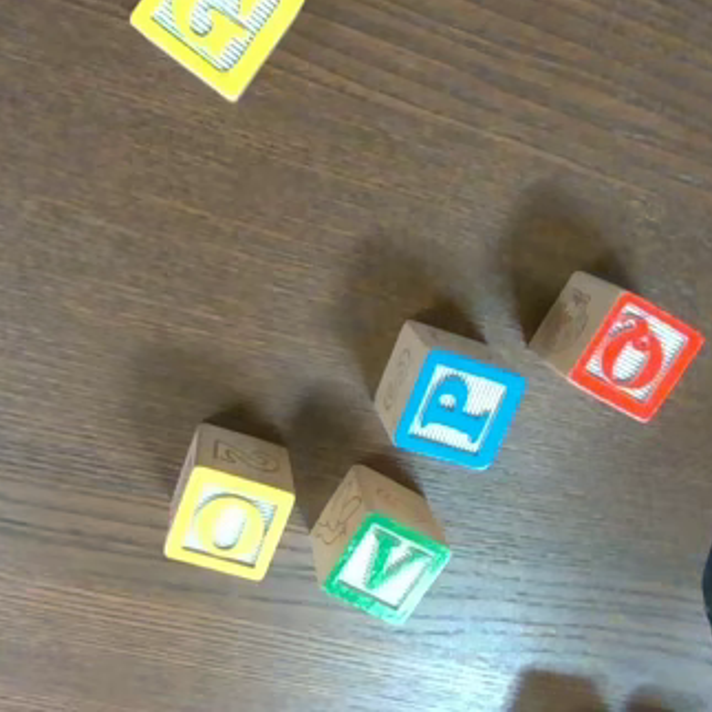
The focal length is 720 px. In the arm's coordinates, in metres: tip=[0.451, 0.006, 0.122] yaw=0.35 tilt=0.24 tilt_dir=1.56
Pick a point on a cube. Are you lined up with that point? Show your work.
Cube: pixel (217, 7)
Where the gripper would land: (269, 330)
Gap right in the image ≈ -0.013 m
Gap up in the image ≈ 0.088 m
Image right, in the arm's axes = (cos(yaw), sin(yaw)) = (cos(0.35), sin(0.35)) = (0.939, 0.343)
Image up, in the arm's axes = (-sin(yaw), cos(yaw)) = (-0.343, 0.939)
Move = gap right × image right + gap up × image up = -0.013 × (0.939, 0.343) + 0.088 × (-0.343, 0.939) = (-0.042, 0.078) m
Goal = tip + move = (0.451, 0.006) + (-0.042, 0.078) = (0.409, 0.084) m
Distance to move = √((-0.042)² + 0.078²) = 0.089 m
Lined up (within 0.02 m)? 0.089 ≥ 0.02, so no
